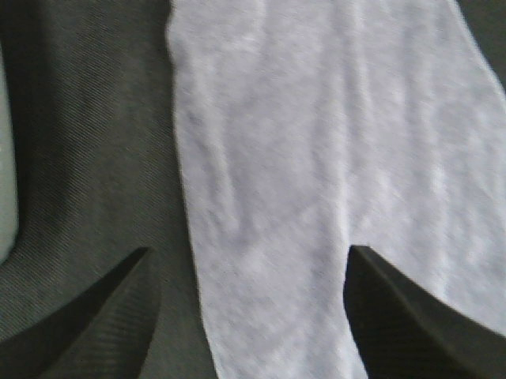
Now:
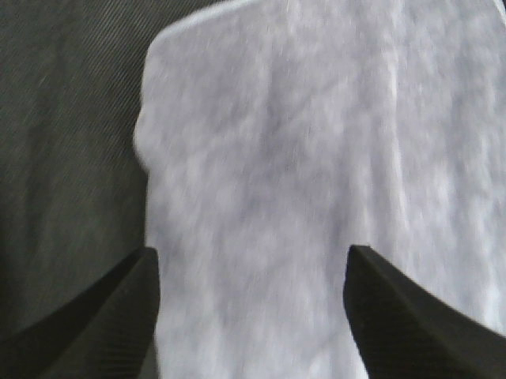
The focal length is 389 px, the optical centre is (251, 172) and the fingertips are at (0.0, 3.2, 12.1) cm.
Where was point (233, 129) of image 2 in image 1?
[240, 40]
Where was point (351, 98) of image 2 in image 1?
[327, 26]
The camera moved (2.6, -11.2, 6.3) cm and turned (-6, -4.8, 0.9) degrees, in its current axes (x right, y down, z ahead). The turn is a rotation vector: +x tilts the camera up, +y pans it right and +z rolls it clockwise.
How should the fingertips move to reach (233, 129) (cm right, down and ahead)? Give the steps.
Same point in image 1: (240, 40)
Lens distortion: small
Without the rotation = (240, 40) rotated by (6, 4.8, -0.9) degrees = (270, -8)
Shift in y = -8 - 129 = -137 px
Pixels from centre = -8 - 172 = -180 px
Depth = (focal length * move down - pixels from centre * move ahead) / shift = (389 * (-11.2) - (-180) * 6.3) / (-137) = (-4356.8 - (-1134)) / (-137) = -3222.8 / (-137) = 23.5 cm
Right of the camera = (x - centre x) * depth / focal length = (233 - 251) * 23.5 / 389 = -1.1 cm
Down from the camera = (y - centre y) * depth / focal length = (129 - 172) * 23.5 / 389 = -2.6 cm
Offset = (right, down, depth) - fingertips = (-1.1, -2.6, 23.5) - (0.0, 3.2, 12.1) = (-1.1, -5.8, 11.4) cm
Between the fingers? no
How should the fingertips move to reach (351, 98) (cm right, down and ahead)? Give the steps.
Same point in image 1: (327, 26)
Lens distortion: small
Without the rotation = (327, 26) rotated by (6, 4.8, -0.9) degrees = (363, -28)
Shift in y = -28 - 98 = -126 px
Pixels from centre = -28 - 172 = -200 px
Depth = (focal length * move down - pixels from centre * move ahead) / shift = (389 * (-11.2) - (-200) * 6.3) / (-126) = (-4356.8 - (-1260)) / (-126) = -3096.8 / (-126) = 24.6 cm
Right of the camera = (x - centre x) * depth / focal length = (351 - 251) * 24.6 / 389 = 6.3 cm
Down from the camera = (y - centre y) * depth / focal length = (98 - 172) * 24.6 / 389 = -4.7 cm
Offset = (right, down, depth) - fingertips = (6.3, -4.7, 24.6) - (0.0, 3.2, 12.1) = (6.3, -7.9, 12.5) cm
Between the fingers? no
